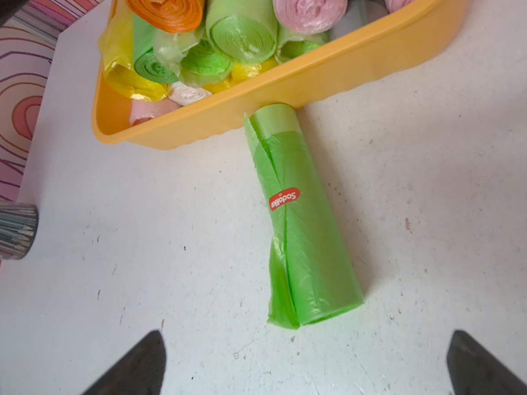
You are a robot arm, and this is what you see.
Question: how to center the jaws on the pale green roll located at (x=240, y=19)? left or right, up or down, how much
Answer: Left: 1.8 inches; up: 3.3 inches

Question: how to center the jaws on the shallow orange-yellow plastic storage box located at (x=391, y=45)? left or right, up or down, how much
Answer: Right: 1.9 inches; up: 2.8 inches

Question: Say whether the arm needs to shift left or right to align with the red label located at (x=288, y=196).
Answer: Left

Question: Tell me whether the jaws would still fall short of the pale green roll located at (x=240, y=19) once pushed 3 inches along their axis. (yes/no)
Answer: Yes

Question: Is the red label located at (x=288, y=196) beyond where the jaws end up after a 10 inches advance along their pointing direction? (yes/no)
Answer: No

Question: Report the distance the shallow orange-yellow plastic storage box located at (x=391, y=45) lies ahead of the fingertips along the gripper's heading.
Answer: 5.0 inches

